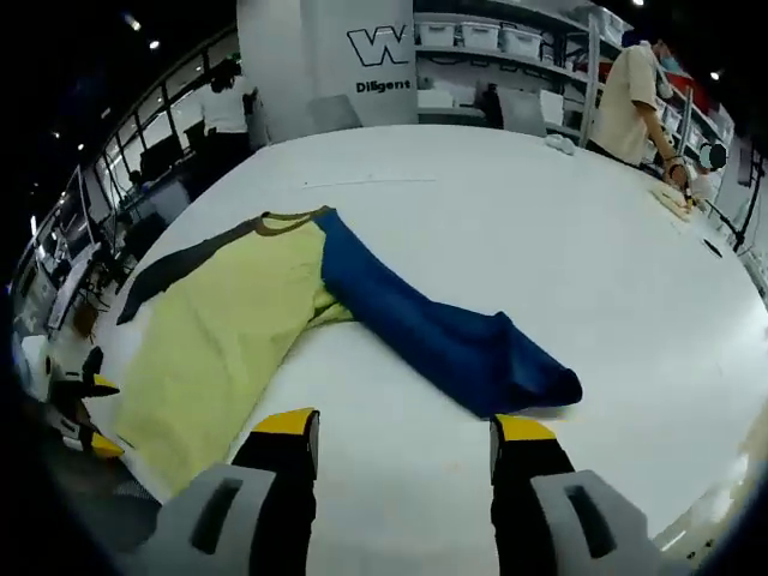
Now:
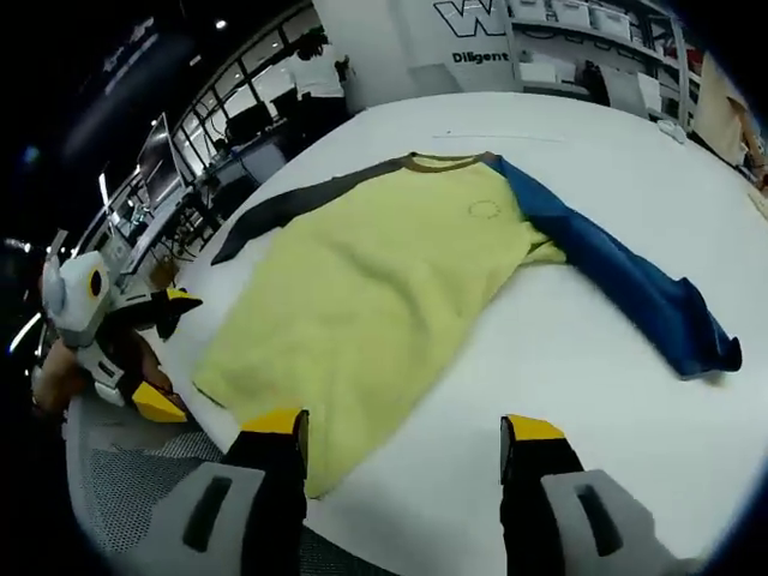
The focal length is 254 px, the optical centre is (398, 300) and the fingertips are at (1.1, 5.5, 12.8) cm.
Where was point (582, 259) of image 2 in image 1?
[365, 316]
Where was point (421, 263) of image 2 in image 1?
[234, 331]
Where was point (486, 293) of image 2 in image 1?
[277, 355]
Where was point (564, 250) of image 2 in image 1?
[349, 309]
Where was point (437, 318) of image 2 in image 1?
[239, 379]
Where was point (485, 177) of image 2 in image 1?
[311, 236]
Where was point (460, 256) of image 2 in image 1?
[265, 323]
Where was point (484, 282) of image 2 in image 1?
[273, 346]
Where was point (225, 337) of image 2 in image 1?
[129, 393]
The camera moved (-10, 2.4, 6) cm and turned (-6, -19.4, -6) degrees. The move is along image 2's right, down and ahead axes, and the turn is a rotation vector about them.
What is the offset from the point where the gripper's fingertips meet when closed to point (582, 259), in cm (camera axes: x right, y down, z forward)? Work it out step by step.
Match in image 1: (365, 316)
Lens distortion: too large to triangulate
Depth ≈ 16.1 cm
Right of the camera ≈ 14.6 cm
Down from the camera ≈ -3.3 cm
From the fingertips = (right, down, depth) - fingertips = (14.6, -3.3, 16.1) - (1.1, 5.5, 12.8) = (13.5, -8.8, 3.3) cm
Would the fingertips close on that exact spot? no
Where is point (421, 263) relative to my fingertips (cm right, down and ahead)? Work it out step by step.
Match in image 1: (234, 331)
Lens distortion: too large to triangulate
Depth ≈ 20.4 cm
Right of the camera = (x - centre x) × depth / focal length = (421 - 398) × 20.4 / 254 = 1.8 cm
Down from the camera = (y - centre y) × depth / focal length = (263 - 300) × 20.4 / 254 = -3.0 cm
From the fingertips = (right, down, depth) - fingertips = (1.8, -3.0, 20.4) - (1.1, 5.5, 12.8) = (0.7, -8.5, 7.6) cm
Would the fingertips close on that exact spot? no
